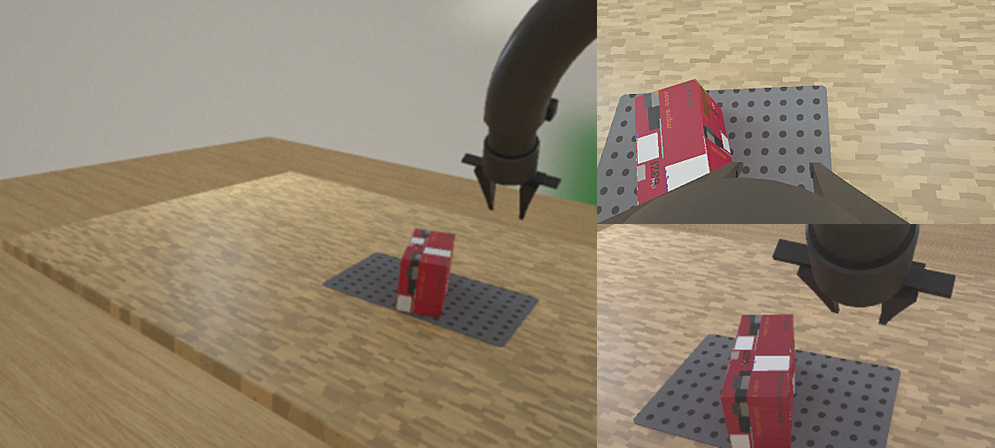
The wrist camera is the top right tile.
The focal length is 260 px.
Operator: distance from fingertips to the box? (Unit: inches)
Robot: 6.3 inches.
